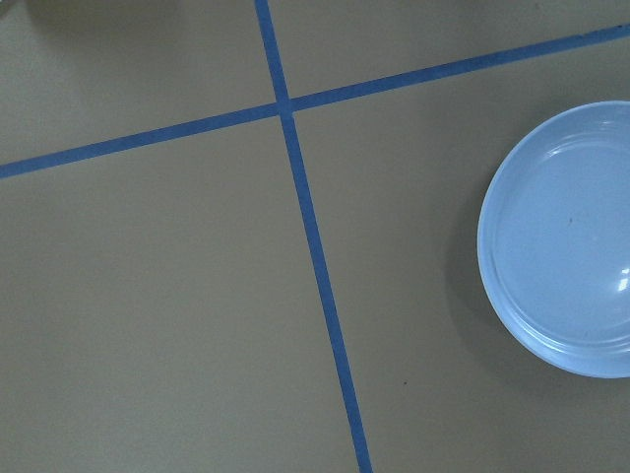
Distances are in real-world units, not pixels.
Between pixel (620, 371) and pixel (208, 139), what's the distance?
=> 35.5 cm
Find the light-blue plate and give the pixel. Answer "missing" if you can't see it.
=> (562, 236)
Where along the depth axis is pixel (588, 416), counting from the camera?
=> 36.4 cm
